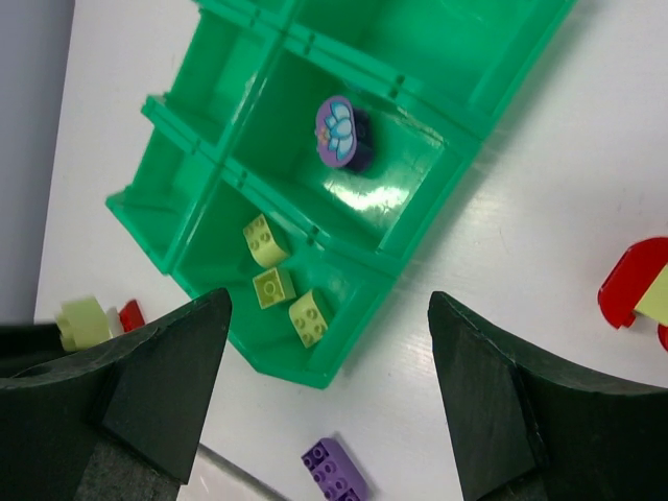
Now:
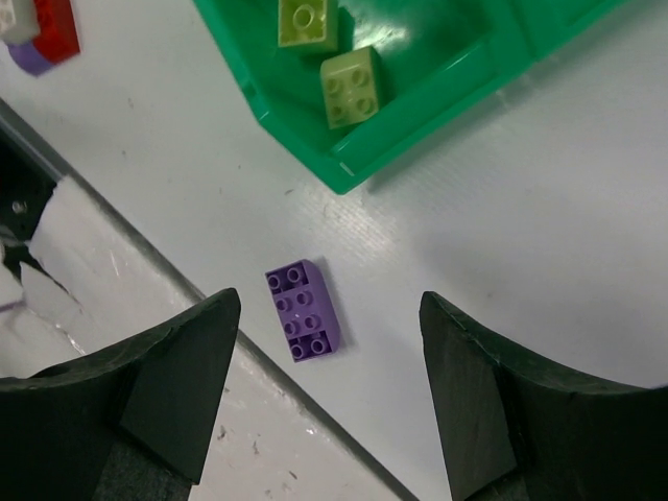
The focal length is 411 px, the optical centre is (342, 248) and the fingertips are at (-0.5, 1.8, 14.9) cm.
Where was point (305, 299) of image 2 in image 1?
[330, 468]
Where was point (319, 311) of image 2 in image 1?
[343, 473]
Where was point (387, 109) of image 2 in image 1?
[332, 323]
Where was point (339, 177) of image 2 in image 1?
[318, 380]
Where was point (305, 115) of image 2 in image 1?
[286, 348]
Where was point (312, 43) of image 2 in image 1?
[279, 301]
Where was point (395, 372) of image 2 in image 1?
out of view
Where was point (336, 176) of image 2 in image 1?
[316, 380]
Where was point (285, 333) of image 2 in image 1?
[326, 498]
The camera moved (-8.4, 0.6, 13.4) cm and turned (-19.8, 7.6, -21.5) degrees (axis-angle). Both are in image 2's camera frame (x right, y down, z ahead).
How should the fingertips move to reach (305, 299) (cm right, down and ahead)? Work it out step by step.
Same point in image 1: (330, 468)
Lens distortion: small
With the camera's turn undone = (330, 468) rotated by (19.8, -7.6, 21.5) degrees = (231, 287)
Parallax in x = 231 - 305 = -74 px
Pixels from centre = 231 - 342 = -111 px
Depth = (focal length · move right - pixels from centre · move ahead) / parallax = (411 · (-8.4) - (-111) · 13.4) / (-74) = (-3452.4 - (-1487.4)) / (-74) = -1965 / (-74) = 26.6 cm
Right of the camera = (x - centre x) · depth / focal length = (305 - 342) · 26.6 / 411 = -2.4 cm
Down from the camera = (y - centre y) · depth / focal length = (299 - 248) · 26.6 / 411 = 3.3 cm
From the fingertips = (right, down, depth) - fingertips = (-2.4, 3.3, 26.6) - (-0.5, 1.8, 14.9) = (-1.9, 1.5, 11.7) cm
Would the fingertips close on that exact spot? no
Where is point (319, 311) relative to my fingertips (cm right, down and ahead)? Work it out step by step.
Same point in image 1: (343, 473)
Lens distortion: small
With the camera's turn undone = (343, 473) rotated by (19.8, -7.6, 21.5) degrees = (241, 295)
Parallax in x = 241 - 319 = -78 px
Pixels from centre = 241 - 342 = -101 px
Depth = (focal length · move right - pixels from centre · move ahead) / parallax = (411 · (-8.4) - (-101) · 13.4) / (-78) = (-3452.4 - (-1353.4)) / (-78) = -2099 / (-78) = 26.9 cm
Right of the camera = (x - centre x) · depth / focal length = (319 - 342) · 26.9 / 411 = -1.5 cm
Down from the camera = (y - centre y) · depth / focal length = (311 - 248) · 26.9 / 411 = 4.1 cm
From the fingertips = (right, down, depth) - fingertips = (-1.5, 4.1, 26.9) - (-0.5, 1.8, 14.9) = (-1.0, 2.3, 12.0) cm
Would the fingertips close on that exact spot? no
